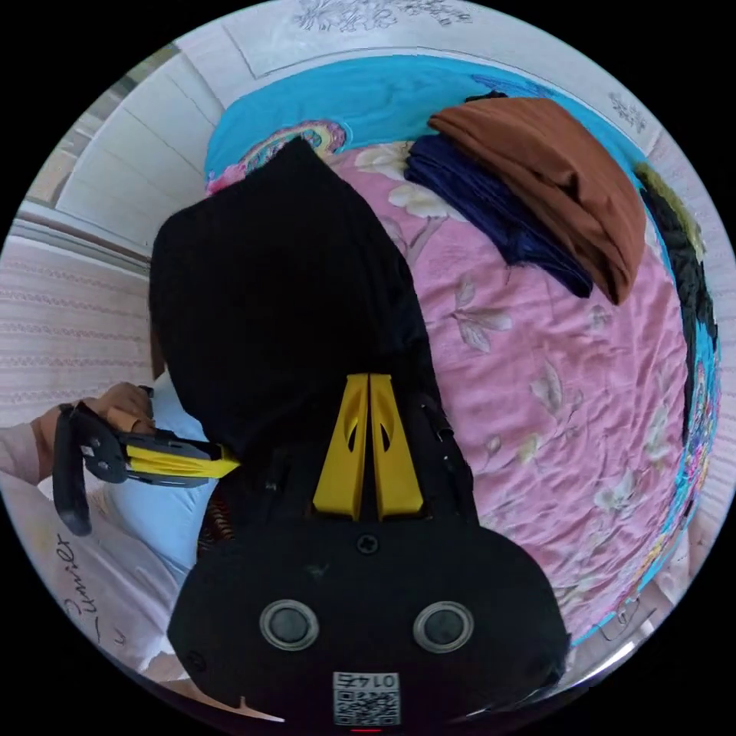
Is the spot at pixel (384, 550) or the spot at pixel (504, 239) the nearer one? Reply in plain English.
Out of the spot at pixel (384, 550) and the spot at pixel (504, 239), closest to the camera is the spot at pixel (384, 550).
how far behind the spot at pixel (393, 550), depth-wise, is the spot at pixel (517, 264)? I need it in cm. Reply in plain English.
The distance from the camera to the spot at pixel (517, 264) exceeds that to the spot at pixel (393, 550) by 14.9cm.
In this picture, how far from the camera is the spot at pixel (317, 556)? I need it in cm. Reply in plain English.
Relative to the camera, the spot at pixel (317, 556) sits at a depth of 4.1cm.
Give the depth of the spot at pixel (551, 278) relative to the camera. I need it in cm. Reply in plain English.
Relative to the camera, the spot at pixel (551, 278) sits at a depth of 17.8cm.
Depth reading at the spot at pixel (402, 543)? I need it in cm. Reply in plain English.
In this image, the depth of the spot at pixel (402, 543) is roughly 4.4cm.
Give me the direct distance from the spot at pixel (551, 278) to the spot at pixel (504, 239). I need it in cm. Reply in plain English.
The actual distance between the spot at pixel (551, 278) and the spot at pixel (504, 239) is close to 7.2cm.
